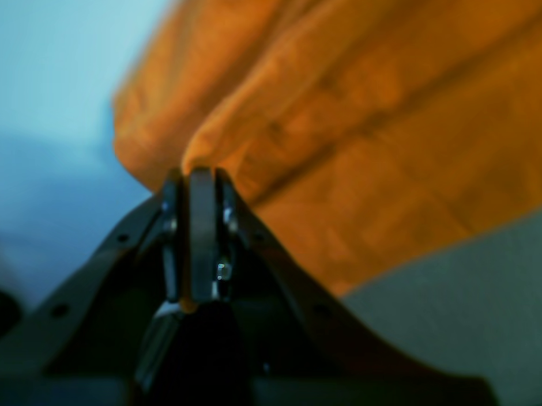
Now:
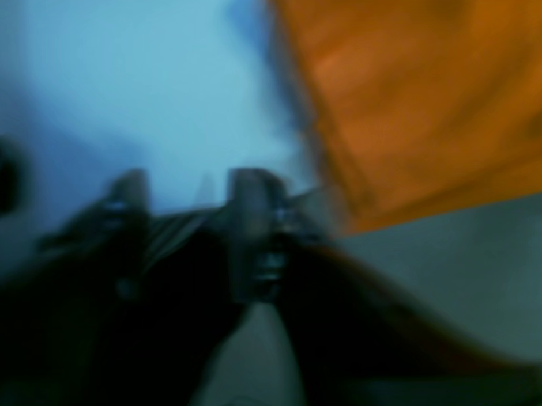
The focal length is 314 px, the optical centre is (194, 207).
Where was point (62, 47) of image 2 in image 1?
[33, 199]
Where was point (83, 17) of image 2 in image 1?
[41, 174]
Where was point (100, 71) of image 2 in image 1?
[69, 211]
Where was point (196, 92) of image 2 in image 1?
hidden
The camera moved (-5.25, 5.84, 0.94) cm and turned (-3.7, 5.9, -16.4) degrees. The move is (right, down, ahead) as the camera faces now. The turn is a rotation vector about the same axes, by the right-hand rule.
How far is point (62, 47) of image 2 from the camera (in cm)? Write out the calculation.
Match in image 1: (33, 199)
Lens distortion: small
Corrected for the turn = (33, 199) rotated by (3.7, -5.9, 16.4) degrees = (1, 125)
Disparity in y = 125 − 47 = 78 px
Pixels from centre = 125 − 207 = -82 px
Depth = (focal length × move down − pixels from centre × move ahead) ÷ disparity = (314 × 5.84 − (-82) × 0.94) ÷ 78 = (1833.76 − (-77.08)) ÷ 78 = 1910.84 ÷ 78 = 24.5 cm
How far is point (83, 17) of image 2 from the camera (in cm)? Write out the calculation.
Match in image 1: (41, 174)
Lens distortion: small
Corrected for the turn = (41, 174) rotated by (3.7, -5.9, 16.4) degrees = (17, 101)
Disparity in y = 101 − 17 = 84 px
Pixels from centre = 101 − 207 = -106 px
Depth = (focal length × move down − pixels from centre × move ahead) ÷ disparity = (314 × 5.84 − (-106) × 0.94) ÷ 84 = (1833.76 − (-99.64)) ÷ 84 = 1933.4 ÷ 84 = 23.0 cm
